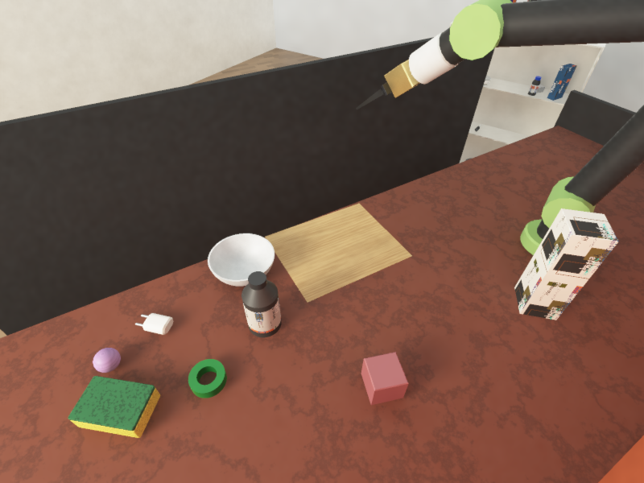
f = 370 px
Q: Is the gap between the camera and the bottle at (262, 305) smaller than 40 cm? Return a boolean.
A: False
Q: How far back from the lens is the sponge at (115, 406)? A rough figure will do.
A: About 55 cm
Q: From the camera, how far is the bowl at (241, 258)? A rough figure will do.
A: About 80 cm
